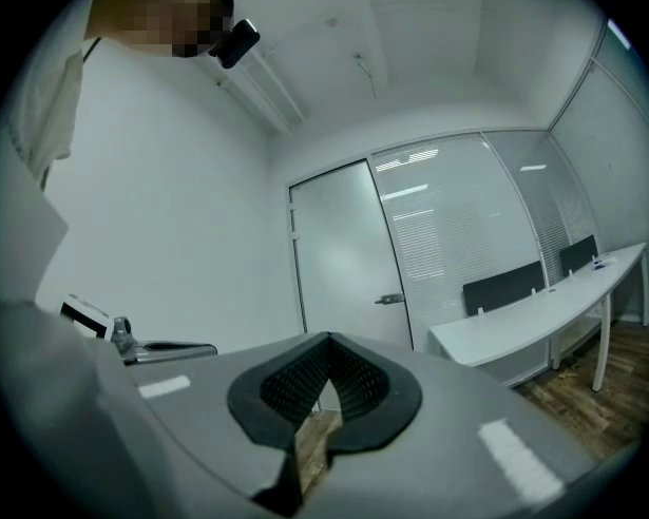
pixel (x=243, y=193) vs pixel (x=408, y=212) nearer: pixel (x=408, y=212)
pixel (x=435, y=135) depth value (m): 1.08
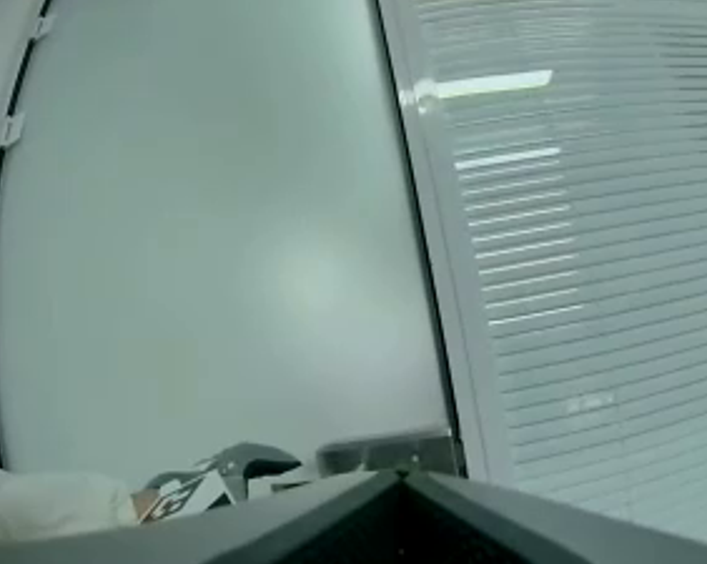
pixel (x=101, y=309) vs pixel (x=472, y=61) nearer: pixel (x=472, y=61)
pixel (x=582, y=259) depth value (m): 0.42
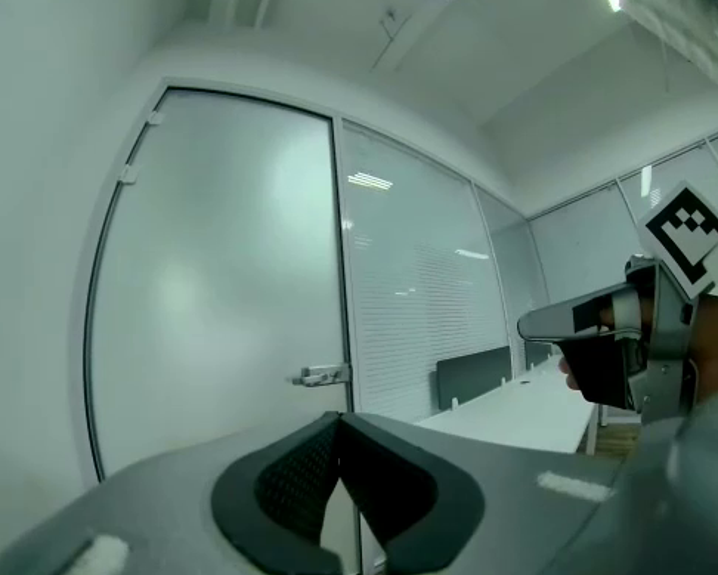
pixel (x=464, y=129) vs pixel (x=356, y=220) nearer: pixel (x=356, y=220)
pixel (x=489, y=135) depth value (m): 2.70
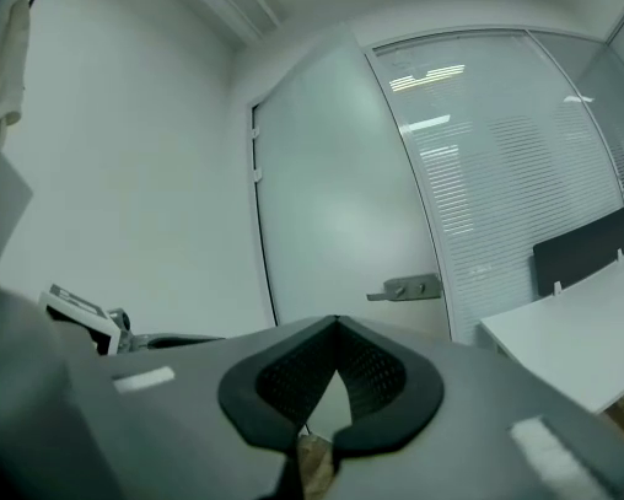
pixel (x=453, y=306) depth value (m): 0.62
